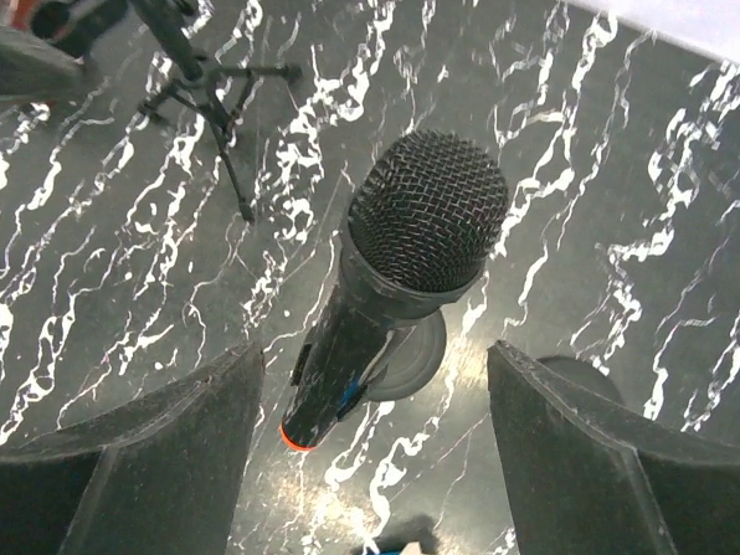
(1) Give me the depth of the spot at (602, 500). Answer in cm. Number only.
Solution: 7.1
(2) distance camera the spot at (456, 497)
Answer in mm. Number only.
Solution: 416
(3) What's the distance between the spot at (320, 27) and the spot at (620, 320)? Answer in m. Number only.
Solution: 0.413
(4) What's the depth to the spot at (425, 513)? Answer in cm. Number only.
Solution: 41.5
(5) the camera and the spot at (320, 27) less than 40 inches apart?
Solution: yes
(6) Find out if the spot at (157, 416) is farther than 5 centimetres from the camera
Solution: yes
